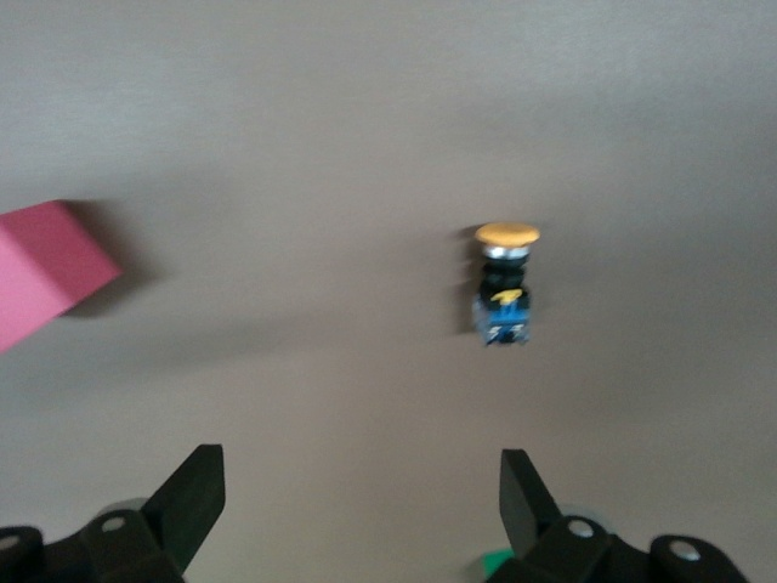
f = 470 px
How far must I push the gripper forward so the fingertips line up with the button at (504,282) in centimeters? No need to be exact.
15 centimeters.
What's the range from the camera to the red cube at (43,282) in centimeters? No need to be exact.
Looks like 25 centimeters.
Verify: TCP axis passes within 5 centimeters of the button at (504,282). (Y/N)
N.
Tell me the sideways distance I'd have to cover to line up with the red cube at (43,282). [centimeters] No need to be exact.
From here, 18 centimeters left.
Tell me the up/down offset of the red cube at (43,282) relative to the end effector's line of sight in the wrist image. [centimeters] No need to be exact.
Estimate: 6 centimeters up.
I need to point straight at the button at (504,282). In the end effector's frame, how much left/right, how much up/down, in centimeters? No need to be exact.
Shift 8 centimeters right and 6 centimeters up.
